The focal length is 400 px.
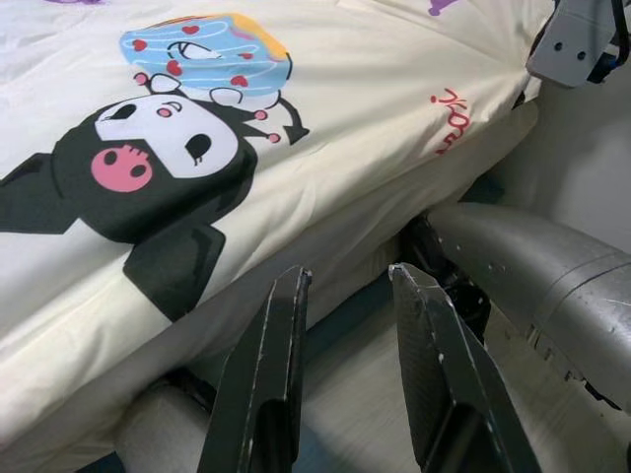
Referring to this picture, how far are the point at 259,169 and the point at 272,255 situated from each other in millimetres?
68

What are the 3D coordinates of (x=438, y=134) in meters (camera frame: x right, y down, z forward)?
(0.117, -0.099, 0.399)

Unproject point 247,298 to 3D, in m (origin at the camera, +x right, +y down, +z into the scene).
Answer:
(-0.054, 0.048, 0.304)

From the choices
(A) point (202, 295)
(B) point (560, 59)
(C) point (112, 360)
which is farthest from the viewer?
(B) point (560, 59)

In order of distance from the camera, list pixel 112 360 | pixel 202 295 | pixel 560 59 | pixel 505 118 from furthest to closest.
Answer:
pixel 505 118 > pixel 560 59 > pixel 202 295 > pixel 112 360

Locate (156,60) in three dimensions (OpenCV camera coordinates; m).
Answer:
(-0.136, -0.145, 0.335)

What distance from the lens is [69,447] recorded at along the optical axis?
272mm

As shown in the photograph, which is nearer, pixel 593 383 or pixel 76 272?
pixel 76 272

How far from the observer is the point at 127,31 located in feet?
1.148

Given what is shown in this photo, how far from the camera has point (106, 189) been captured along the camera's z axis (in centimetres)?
26.1

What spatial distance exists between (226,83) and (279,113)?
0.052 meters

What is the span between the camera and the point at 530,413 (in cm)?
67.3

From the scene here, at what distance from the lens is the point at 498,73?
44.0 cm

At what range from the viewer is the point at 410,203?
0.431 metres

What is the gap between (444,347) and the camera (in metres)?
0.076

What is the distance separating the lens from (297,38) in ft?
1.303

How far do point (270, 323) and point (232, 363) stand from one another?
11 mm

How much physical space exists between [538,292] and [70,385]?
13.43 inches

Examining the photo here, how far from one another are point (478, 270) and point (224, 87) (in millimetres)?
293

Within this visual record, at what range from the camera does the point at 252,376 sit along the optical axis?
0.071 m

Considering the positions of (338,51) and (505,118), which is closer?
(338,51)

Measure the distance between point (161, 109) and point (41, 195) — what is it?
4.13 inches
